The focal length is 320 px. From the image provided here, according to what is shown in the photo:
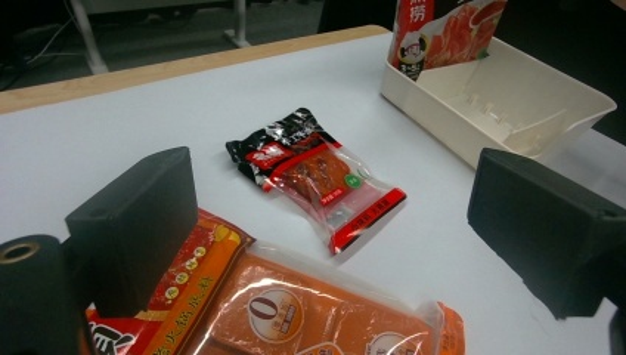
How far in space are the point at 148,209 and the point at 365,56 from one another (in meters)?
0.536

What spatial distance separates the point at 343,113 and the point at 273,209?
183 mm

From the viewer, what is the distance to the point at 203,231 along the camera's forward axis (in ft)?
0.836

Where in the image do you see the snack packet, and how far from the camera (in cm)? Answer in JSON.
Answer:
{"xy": [318, 173], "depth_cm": 30.2}

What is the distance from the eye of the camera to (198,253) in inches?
9.43

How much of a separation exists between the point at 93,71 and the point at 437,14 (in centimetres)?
161.1

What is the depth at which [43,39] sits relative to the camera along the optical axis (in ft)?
5.104

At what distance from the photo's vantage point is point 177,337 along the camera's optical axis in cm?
19.4

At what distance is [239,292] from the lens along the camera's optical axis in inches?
8.47

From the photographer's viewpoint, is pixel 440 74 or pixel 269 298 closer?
pixel 269 298

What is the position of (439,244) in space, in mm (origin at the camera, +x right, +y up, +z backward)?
(116, -61, -292)

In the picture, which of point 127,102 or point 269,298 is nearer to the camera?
point 269,298

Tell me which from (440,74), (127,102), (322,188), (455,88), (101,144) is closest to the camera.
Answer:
(322,188)

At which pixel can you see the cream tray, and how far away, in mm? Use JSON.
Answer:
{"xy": [517, 104], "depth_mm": 425}

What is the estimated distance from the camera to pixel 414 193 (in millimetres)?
334

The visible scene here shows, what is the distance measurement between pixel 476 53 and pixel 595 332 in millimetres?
345

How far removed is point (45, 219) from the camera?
0.810 feet

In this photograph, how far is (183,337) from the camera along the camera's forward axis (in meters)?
0.194

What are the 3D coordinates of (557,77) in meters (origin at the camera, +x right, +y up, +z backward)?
(0.296, 0.121, -0.384)
